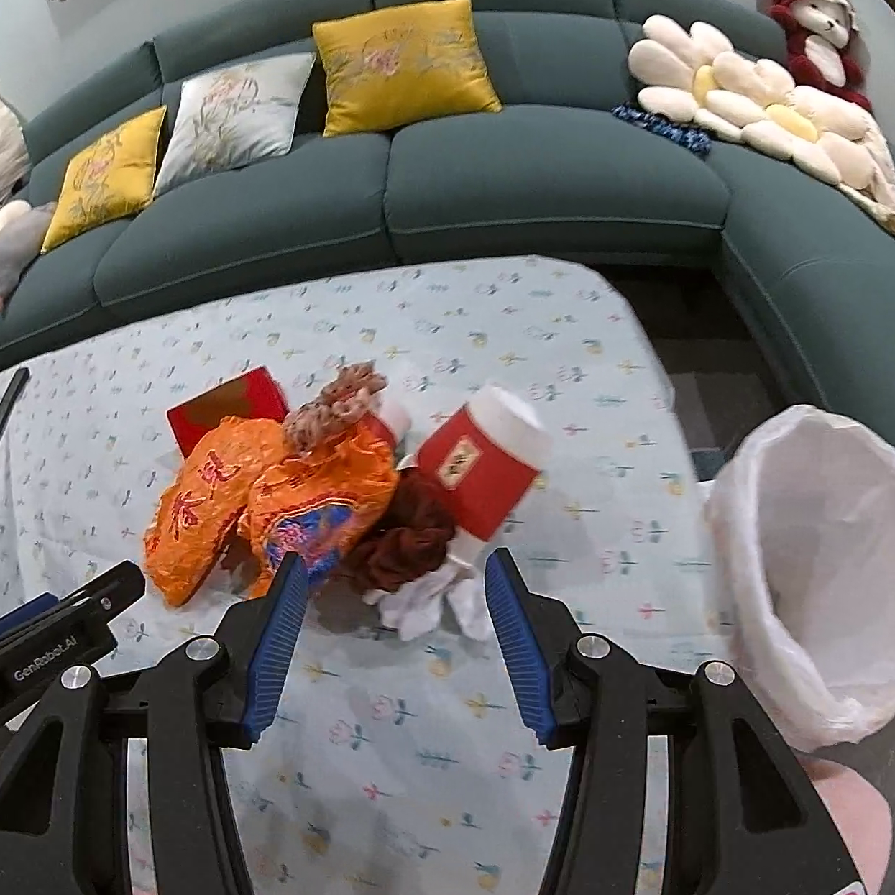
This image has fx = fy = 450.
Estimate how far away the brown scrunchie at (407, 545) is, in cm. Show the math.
Real span ≈ 6.1 cm
Edge pixels: (376, 589), (441, 487)
Apparent span = sqrt((441 - 376)^2 + (589 - 487)^2) = 121 px
Distance = focal length * real span / apparent span = 450 * 6.1 / 121 = 22.7 cm
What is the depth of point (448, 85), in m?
0.771
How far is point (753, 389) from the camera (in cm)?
77.2
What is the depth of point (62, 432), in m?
0.413
